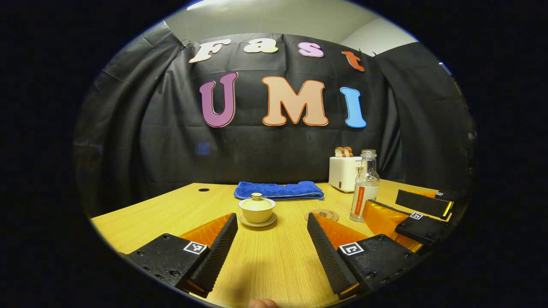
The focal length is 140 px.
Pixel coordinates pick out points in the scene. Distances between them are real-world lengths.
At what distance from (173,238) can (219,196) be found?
456mm

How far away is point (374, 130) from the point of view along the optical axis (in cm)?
66.6

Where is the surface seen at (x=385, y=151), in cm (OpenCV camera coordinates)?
(68.2, -3.9, 63.3)

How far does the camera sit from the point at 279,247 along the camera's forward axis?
0.628 ft

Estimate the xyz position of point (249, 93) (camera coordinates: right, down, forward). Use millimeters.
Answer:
(-125, -372, 630)

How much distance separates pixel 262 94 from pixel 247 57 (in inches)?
13.31

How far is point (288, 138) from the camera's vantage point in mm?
659

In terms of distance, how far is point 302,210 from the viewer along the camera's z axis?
0.363 m

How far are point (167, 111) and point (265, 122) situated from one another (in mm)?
596

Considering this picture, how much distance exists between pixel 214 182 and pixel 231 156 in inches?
7.42

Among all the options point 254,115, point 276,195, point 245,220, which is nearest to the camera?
point 245,220

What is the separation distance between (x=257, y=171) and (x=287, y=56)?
2.663ft

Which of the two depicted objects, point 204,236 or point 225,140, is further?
point 225,140

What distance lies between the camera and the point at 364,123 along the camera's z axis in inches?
26.12

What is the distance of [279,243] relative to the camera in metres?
0.207

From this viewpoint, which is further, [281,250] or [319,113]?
[319,113]

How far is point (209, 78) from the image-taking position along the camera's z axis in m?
0.615

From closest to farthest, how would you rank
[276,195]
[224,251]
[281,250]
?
[224,251], [281,250], [276,195]

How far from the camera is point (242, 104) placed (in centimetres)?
63.4

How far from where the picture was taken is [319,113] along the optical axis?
0.650 metres

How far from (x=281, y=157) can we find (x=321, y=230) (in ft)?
1.881

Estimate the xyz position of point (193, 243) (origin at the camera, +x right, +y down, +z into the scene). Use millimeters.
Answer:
(-56, 69, 66)

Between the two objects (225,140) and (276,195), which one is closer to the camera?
(276,195)
